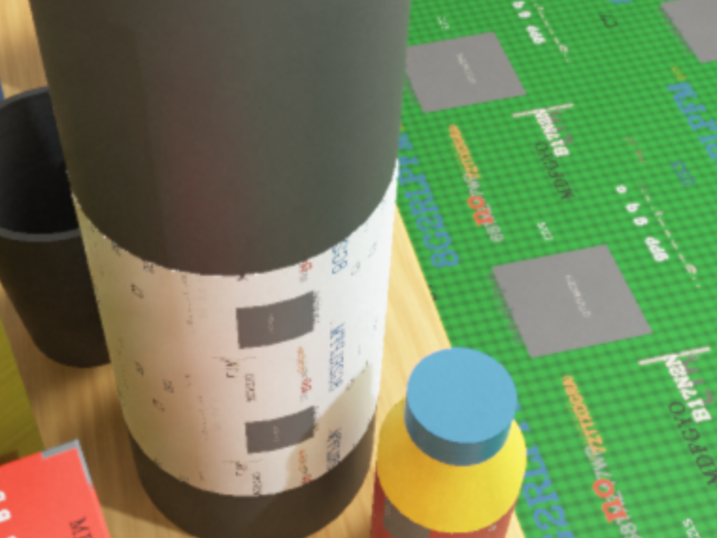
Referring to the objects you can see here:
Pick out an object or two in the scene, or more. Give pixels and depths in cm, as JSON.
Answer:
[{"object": "bottle", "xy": [446, 480], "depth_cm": 33.7}]

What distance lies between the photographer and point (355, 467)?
402mm

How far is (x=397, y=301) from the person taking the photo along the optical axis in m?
0.47

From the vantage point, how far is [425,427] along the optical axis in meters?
0.33

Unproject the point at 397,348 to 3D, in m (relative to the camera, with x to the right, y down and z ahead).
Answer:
(0.014, 0.030, 0.459)

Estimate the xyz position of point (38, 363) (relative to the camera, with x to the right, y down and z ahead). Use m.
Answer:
(-0.123, 0.037, 0.449)

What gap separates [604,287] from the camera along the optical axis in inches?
50.27

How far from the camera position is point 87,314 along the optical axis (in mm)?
413

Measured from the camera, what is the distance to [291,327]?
1.009 ft

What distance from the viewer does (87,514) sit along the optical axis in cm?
22.8

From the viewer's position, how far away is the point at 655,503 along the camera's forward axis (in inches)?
44.56
